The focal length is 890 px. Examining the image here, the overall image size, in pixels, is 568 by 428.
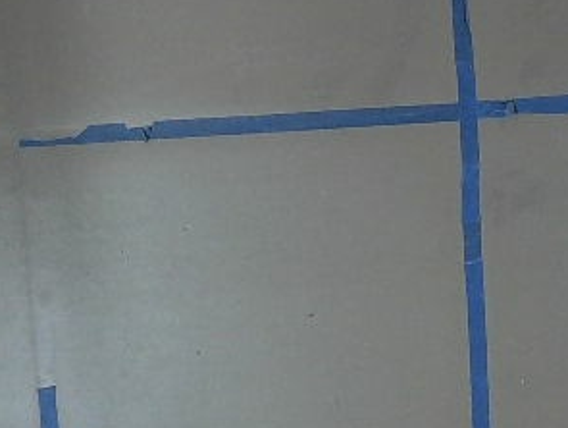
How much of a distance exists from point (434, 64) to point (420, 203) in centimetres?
7.7

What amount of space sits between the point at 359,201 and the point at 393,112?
0.174 ft

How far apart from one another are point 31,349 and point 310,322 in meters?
0.161

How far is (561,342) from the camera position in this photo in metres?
0.504

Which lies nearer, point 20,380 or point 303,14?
point 303,14

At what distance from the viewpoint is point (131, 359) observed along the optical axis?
1.708ft

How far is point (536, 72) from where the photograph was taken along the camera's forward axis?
0.487 metres

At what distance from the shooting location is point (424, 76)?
0.491 metres

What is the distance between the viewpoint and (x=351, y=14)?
490mm

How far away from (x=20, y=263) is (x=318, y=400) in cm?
18.7

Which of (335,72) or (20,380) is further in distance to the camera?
(20,380)

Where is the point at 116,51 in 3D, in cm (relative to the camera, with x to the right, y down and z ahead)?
(-9.2, -9.0, 50.0)

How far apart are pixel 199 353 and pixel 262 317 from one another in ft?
0.139

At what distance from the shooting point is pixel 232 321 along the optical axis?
20.25 inches

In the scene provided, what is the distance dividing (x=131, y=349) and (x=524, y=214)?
0.776 ft

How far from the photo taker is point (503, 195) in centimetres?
49.6

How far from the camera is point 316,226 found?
1.657ft

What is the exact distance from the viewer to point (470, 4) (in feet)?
1.591

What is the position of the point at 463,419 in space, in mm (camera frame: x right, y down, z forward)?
(104, 119, 513)

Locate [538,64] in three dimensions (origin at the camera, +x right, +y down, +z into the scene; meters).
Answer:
(0.140, -0.082, 0.486)
